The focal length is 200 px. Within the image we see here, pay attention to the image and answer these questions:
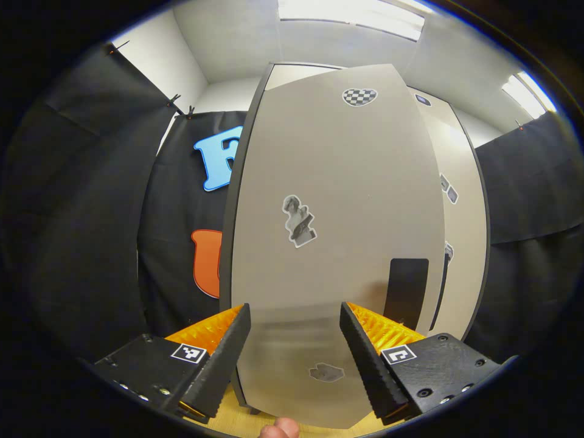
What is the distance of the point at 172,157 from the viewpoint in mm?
732

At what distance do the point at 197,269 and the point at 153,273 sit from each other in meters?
0.196

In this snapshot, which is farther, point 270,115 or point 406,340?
point 270,115

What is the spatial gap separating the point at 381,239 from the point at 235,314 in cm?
14.2

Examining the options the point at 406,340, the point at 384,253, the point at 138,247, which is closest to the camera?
the point at 406,340

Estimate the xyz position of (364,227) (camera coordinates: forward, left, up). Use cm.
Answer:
(17.0, -6.6, -0.9)

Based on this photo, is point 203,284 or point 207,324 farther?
point 203,284

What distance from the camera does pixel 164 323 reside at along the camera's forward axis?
57.2 centimetres

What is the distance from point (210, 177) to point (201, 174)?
0.156ft

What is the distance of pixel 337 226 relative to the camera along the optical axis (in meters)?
0.183

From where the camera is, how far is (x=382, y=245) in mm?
158

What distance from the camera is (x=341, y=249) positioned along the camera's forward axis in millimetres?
176

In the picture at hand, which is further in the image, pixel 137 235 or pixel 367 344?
pixel 137 235

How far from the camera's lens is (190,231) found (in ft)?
2.222

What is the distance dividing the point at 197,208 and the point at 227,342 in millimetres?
721

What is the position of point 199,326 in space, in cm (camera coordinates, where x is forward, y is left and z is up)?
(9.6, 6.0, -7.8)

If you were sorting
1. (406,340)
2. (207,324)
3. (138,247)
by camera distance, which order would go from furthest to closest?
1. (138,247)
2. (207,324)
3. (406,340)

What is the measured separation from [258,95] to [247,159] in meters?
0.173

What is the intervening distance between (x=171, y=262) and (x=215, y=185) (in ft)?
1.279

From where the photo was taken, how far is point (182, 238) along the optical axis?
660 millimetres

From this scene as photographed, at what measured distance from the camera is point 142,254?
591mm

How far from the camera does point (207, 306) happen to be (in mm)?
618

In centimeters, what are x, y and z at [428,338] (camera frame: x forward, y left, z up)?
(6.2, -6.8, -7.0)
